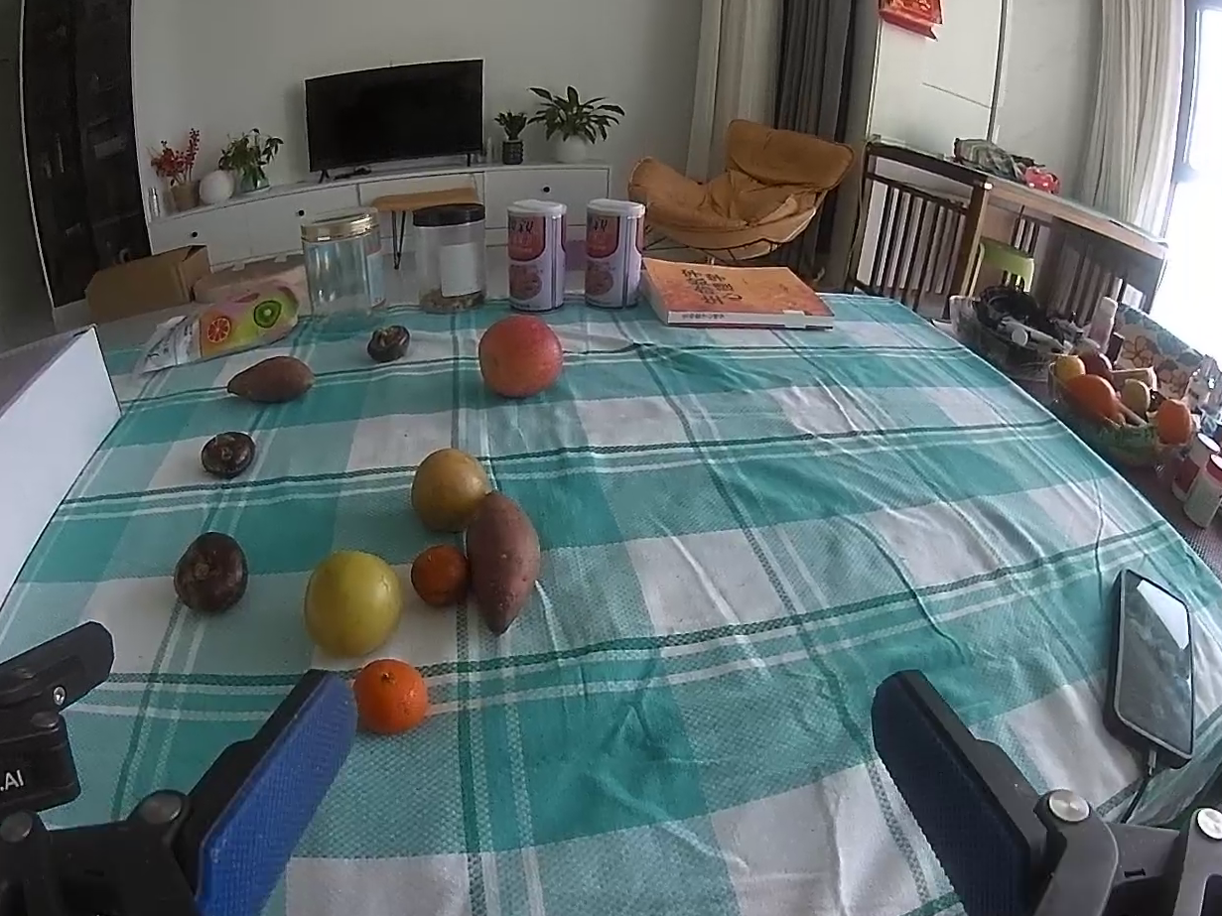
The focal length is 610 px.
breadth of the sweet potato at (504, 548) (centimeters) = 3.6
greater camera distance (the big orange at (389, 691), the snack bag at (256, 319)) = snack bag
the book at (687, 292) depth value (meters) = 0.662
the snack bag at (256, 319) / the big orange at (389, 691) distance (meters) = 0.522
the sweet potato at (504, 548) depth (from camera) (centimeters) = 30.7
